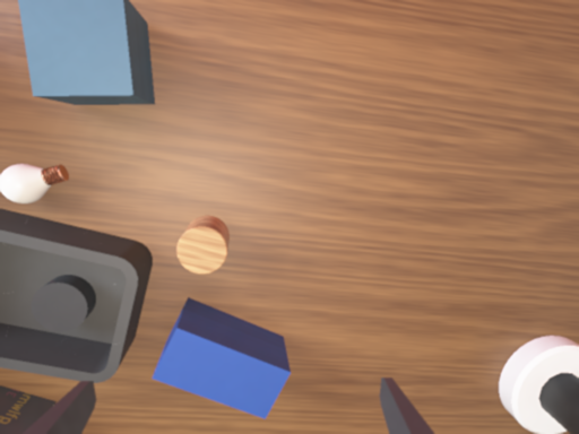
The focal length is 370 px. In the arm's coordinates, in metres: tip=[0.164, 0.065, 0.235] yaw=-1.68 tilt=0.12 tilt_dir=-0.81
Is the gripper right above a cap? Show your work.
Cap: pixel (63, 303)
Going straight down, the gripper lands at: (243, 232)
Gap right in the picture ≈ -0.127 m
Gap up in the picture ≈ -0.046 m
Picture right, in the arm's axes = (cos(yaw), sin(yaw)) = (cos(-1.68), sin(-1.68)) = (-0.109, -0.994)
Picture up, in the arm's axes = (-sin(yaw), cos(yaw)) = (0.994, -0.109)
Move = gap right × picture right + gap up × picture up = -0.127 × (-0.109, -0.994) + (-0.046) × (0.994, -0.109) = (-0.032, 0.131) m
Goal = tip + move = (0.164, 0.065) + (-0.032, 0.131) = (0.132, 0.196) m
Length of the move = √((-0.032)² + 0.131²) = 0.135 m
Lined up (within 0.02 m)? 0.135 ≥ 0.02, so no
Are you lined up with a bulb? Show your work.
Bulb: pixel (29, 181)
Going straight down, the gripper lands at: (243, 232)
Gap right in the picture ≈ -0.137 m
Gap up in the picture ≈ 0.041 m
Picture right, in the arm's axes = (cos(yaw), sin(yaw)) = (cos(-1.68), sin(-1.68)) = (-0.109, -0.994)
Picture up, in the arm's axes = (-sin(yaw), cos(yaw)) = (0.994, -0.109)
Move = gap right × picture right + gap up × picture up = -0.137 × (-0.109, -0.994) + 0.041 × (0.994, -0.109) = (0.056, 0.132) m
Goal = tip + move = (0.164, 0.065) + (0.056, 0.132) = (0.220, 0.197) m
Length of the move = √(0.056² + 0.132²) = 0.143 m
Lined up (within 0.02 m)? 0.143 ≥ 0.02, so no
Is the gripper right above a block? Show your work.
Block: pixel (224, 359)
Going straight down, the gripper lands at: (243, 232)
Gap right in the picture ≈ -0.014 m
Gap up in the picture ≈ -0.078 m
Picture right, in the arm's axes = (cos(yaw), sin(yaw)) = (cos(-1.68), sin(-1.68)) = (-0.109, -0.994)
Picture up, in the arm's axes = (-sin(yaw), cos(yaw)) = (0.994, -0.109)
Move = gap right × picture right + gap up × picture up = -0.014 × (-0.109, -0.994) + (-0.078) × (0.994, -0.109) = (-0.076, 0.022) m
Goal = tip + move = (0.164, 0.065) + (-0.076, 0.022) = (0.088, 0.087) m
Length of the move = √((-0.076)² + 0.022²) = 0.079 m
Lined up (within 0.02 m)? 0.079 ≥ 0.02, so no
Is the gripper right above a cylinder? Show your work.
Cylinder: pixel (204, 245)
Going straight down, the gripper lands at: (243, 232)
Gap right in the picture ≈ -0.025 m
Gap up in the picture ≈ 0.000 m
Picture right, in the arm's axes = (cos(yaw), sin(yaw)) = (cos(-1.68), sin(-1.68)) = (-0.109, -0.994)
Picture up, in the arm's axes = (-sin(yaw), cos(yaw)) = (0.994, -0.109)
Move = gap right × picture right + gap up × picture up = -0.025 × (-0.109, -0.994) + 0.000 × (0.994, -0.109) = (0.003, 0.025) m
Goal = tip + move = (0.164, 0.065) + (0.003, 0.025) = (0.167, 0.090) m
Length of the move = √(0.003² + 0.025²) = 0.025 m
Lined up (within 0.02 m)? 0.025 ≥ 0.02, so no
